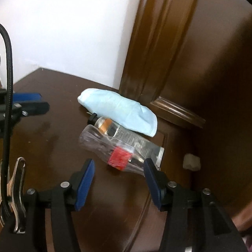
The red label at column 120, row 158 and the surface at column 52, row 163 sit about 8.3 centimeters from each other.
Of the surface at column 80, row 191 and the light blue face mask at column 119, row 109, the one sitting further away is the light blue face mask at column 119, row 109.
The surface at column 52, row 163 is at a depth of 12.1 centimeters.
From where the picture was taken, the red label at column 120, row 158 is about 11.5 centimeters away.
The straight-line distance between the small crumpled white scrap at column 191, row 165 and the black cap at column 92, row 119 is 15.1 centimeters.
